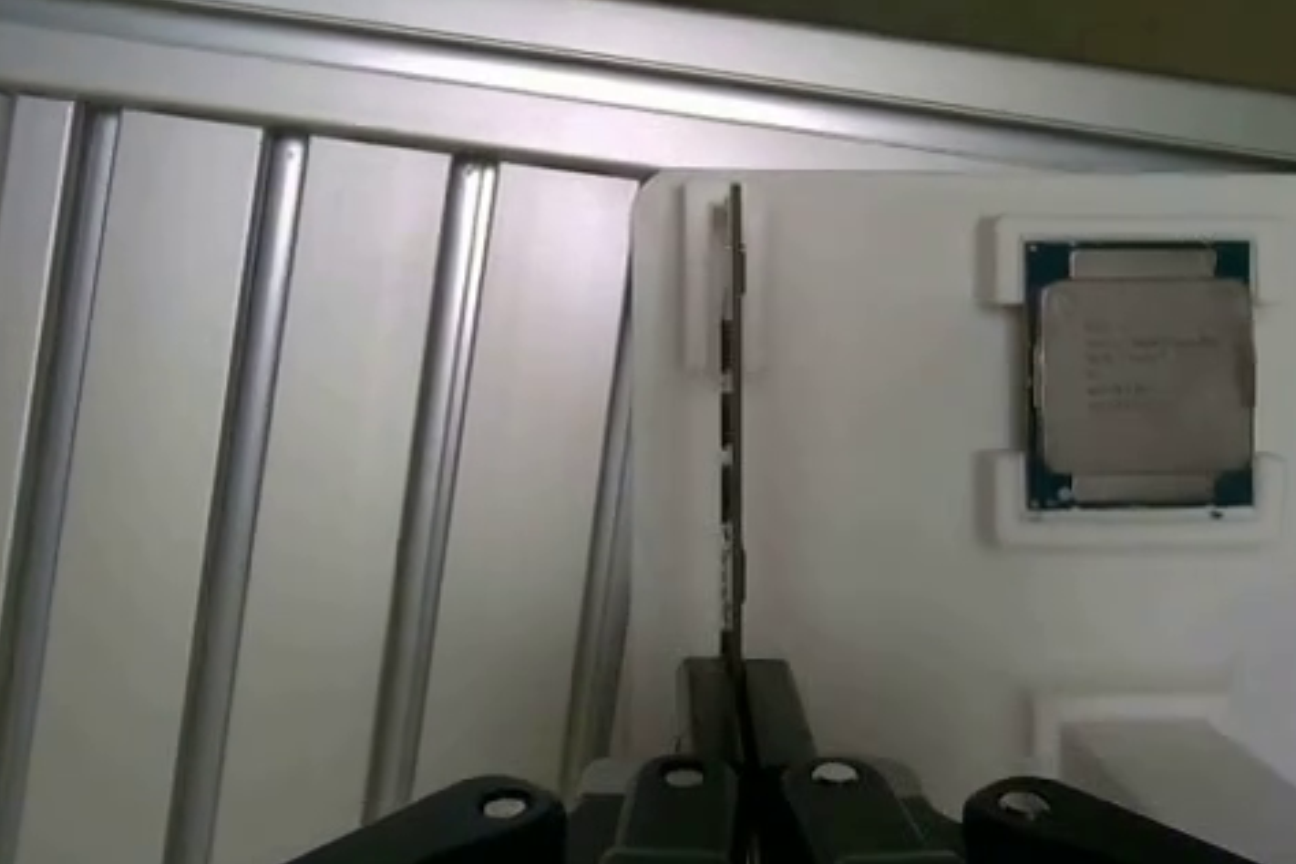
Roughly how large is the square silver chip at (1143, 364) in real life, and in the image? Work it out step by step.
Physical size: about 4.2 cm
Edge pixels: (1142, 281), (1147, 497)
Size in pixels = sqrt((1147 - 1142)^2 + (497 - 281)^2) = 216 px
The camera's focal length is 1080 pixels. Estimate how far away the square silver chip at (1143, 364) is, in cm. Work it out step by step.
Depth = focal length * physical size / size in pixels = 1080 * 4.2 / 216 = 21.0 cm
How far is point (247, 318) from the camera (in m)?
0.225
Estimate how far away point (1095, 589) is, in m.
0.215
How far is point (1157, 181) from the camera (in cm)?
22.3
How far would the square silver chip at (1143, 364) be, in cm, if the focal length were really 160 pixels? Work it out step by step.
Depth = focal length * physical size / size in pixels = 160 * 4.2 / 216 = 3.1 cm
